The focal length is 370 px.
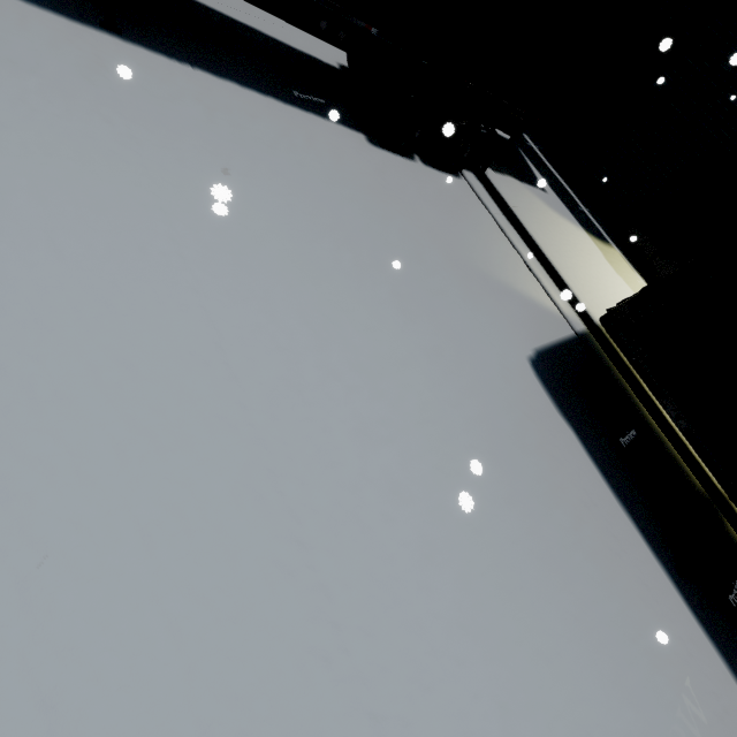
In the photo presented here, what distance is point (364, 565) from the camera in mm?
3158

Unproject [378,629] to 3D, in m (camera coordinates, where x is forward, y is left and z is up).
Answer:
(2.96, -0.08, -2.10)

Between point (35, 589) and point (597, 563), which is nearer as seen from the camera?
point (35, 589)

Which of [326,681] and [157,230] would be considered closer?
[326,681]

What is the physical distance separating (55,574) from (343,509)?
1990 millimetres

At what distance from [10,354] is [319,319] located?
2.60 m

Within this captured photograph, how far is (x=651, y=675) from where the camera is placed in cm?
404

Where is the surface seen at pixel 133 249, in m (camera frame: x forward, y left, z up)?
(3.55, 2.27, 1.15)

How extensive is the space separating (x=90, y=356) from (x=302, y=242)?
8.86 ft

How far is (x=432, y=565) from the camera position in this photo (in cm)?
345

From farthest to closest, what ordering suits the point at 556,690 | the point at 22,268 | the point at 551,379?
the point at 551,379 → the point at 556,690 → the point at 22,268

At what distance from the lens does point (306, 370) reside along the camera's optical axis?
3814 millimetres

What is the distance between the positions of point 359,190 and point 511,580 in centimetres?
571

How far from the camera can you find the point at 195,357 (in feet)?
10.9

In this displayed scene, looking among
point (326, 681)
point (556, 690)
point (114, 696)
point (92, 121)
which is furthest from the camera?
point (92, 121)

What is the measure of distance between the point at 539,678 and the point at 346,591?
211cm

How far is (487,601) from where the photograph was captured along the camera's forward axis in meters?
3.53

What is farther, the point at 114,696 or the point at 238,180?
the point at 238,180

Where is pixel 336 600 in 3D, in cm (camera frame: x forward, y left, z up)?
(293, 25, -184)

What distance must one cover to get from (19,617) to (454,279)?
590 centimetres

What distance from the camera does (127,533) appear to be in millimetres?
2514

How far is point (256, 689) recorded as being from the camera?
96.3 inches

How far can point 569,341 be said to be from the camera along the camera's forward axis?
22.4 feet
